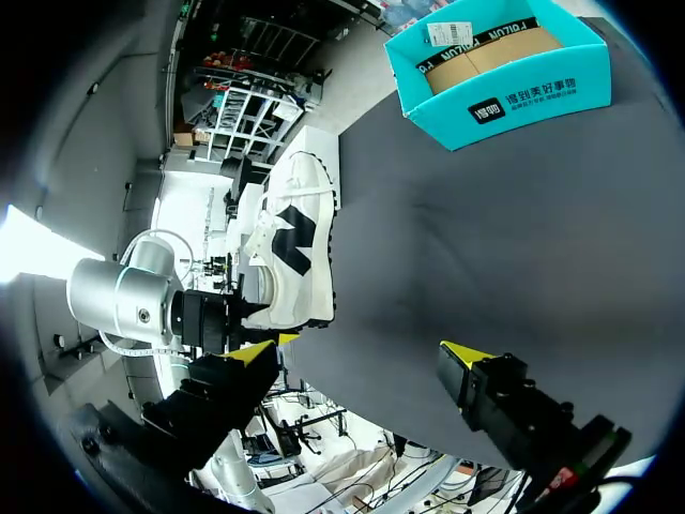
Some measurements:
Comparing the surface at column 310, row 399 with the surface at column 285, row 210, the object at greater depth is the surface at column 310, row 399.
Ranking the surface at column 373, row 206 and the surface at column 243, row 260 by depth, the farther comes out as the surface at column 243, row 260.
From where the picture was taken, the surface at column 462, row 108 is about 0.272 meters away.
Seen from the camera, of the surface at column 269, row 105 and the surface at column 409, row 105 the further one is the surface at column 269, row 105.
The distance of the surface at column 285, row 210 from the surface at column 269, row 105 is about 3.674 meters.
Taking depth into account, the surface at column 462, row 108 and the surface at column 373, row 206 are 0.360 meters apart.
